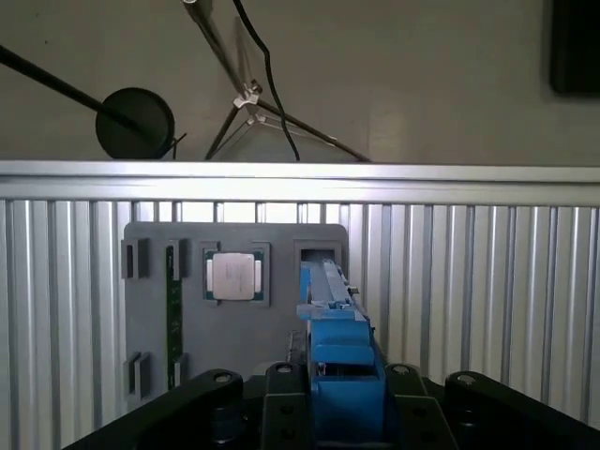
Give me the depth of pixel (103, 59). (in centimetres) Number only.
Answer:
114.3
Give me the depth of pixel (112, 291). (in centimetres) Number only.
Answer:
34.6
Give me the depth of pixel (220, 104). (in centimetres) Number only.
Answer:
114.3
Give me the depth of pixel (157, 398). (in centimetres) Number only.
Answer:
9.8
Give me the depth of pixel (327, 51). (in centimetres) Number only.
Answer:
115.2
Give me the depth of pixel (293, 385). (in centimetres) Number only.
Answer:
10.6
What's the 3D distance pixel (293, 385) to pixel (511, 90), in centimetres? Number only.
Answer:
133.5
